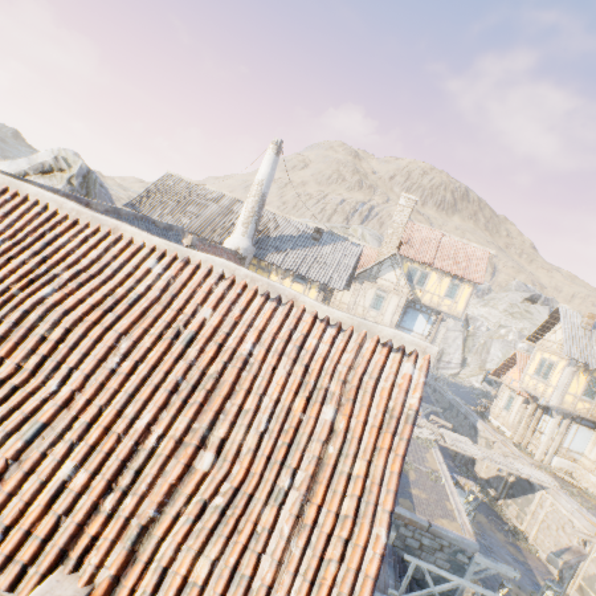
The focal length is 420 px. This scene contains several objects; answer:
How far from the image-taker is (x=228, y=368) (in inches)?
207

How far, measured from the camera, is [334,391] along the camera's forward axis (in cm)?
522

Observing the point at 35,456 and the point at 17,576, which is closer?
the point at 17,576

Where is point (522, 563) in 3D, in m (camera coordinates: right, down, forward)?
(11.08, 13.11, 19.94)

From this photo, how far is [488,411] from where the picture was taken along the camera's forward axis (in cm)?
3747

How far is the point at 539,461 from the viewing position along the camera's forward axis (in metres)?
26.0

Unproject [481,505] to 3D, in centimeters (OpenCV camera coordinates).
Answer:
(1128, 1276, 2509)

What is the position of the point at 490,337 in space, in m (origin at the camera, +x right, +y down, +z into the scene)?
(30.28, 6.26, 65.59)

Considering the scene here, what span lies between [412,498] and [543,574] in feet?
35.9

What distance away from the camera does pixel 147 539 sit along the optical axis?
3.95 m

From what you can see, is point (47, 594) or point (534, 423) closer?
point (47, 594)

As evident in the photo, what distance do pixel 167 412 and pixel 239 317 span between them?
158 cm

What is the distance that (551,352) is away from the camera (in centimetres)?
2698

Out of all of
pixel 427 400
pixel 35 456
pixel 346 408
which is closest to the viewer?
pixel 35 456

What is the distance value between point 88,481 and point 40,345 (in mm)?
1869

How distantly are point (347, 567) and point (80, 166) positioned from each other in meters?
22.6

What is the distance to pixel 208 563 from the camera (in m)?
3.82

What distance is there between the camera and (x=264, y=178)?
76.2 ft

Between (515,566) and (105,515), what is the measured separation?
2256 cm

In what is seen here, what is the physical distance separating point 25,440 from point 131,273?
2.52 m

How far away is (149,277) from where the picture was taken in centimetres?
606

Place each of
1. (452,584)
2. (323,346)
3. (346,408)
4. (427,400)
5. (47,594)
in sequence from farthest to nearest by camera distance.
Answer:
(427,400) → (452,584) → (323,346) → (346,408) → (47,594)

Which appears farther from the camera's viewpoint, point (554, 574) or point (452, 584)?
point (554, 574)
